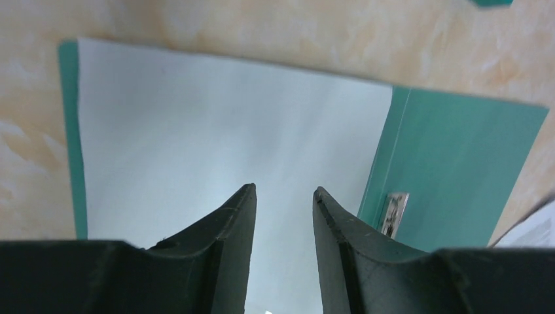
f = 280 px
Q1. Check whether the metal clip sits less than 130 millimeters away from the jaw tips.
A1. No

Q2. How far across, left or right, is the sheet at (201,123) from the jaws?
A2. 54 millimeters left

Q3. How far forward must the end effector still travel before its fingertips come level with the sheet at (201,123)?
A3. About 58 millimeters

